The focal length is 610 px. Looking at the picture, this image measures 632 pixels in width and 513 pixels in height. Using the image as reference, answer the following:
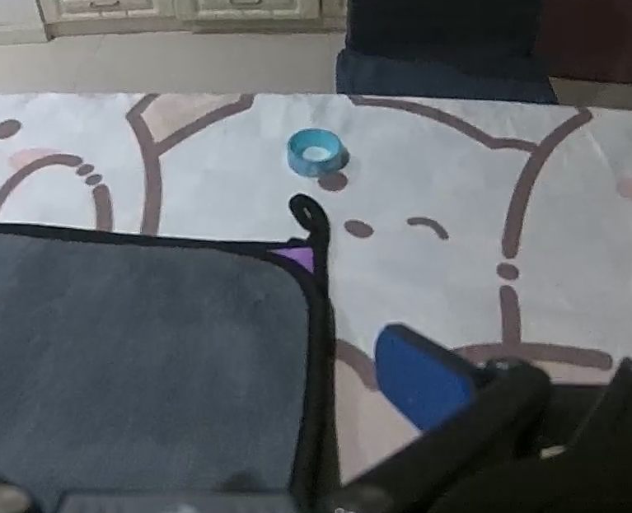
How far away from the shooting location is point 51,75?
71.63 inches

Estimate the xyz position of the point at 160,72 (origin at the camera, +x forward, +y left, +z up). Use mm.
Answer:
(1824, 482, 581)

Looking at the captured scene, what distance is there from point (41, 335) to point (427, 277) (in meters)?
0.219

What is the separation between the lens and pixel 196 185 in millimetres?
401

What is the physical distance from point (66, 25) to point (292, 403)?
2.077m

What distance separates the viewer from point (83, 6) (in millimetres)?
1888

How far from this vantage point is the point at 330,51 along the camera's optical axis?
74.59 inches

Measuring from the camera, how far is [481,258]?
0.365 meters

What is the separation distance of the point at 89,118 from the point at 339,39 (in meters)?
1.630

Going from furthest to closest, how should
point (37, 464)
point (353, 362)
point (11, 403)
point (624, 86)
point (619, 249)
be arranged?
point (624, 86)
point (619, 249)
point (353, 362)
point (11, 403)
point (37, 464)

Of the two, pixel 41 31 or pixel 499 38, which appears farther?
pixel 41 31

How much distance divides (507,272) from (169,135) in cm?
25.6

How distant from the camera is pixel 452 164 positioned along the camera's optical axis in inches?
16.53

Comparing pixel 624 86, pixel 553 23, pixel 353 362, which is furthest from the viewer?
pixel 624 86

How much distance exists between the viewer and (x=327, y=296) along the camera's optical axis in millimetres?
344

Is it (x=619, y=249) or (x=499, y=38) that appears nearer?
(x=619, y=249)

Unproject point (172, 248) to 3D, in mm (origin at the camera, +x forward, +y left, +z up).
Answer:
(356, 85, 5)

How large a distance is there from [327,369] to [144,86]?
65.18 inches

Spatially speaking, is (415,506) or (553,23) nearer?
(415,506)

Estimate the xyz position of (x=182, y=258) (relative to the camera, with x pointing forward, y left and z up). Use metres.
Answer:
(0.351, 0.077, -0.001)

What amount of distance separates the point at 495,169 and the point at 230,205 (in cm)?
18.7

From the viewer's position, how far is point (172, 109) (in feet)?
1.491

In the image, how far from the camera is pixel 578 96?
69.39 inches
